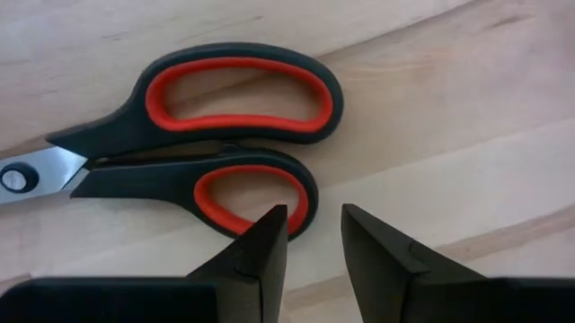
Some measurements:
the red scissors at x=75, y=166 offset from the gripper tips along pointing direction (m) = 0.006
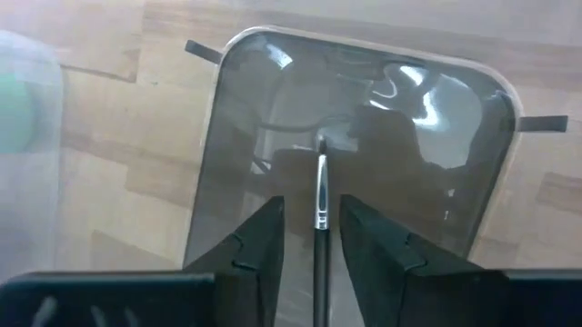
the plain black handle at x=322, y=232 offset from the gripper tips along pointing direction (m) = 0.013
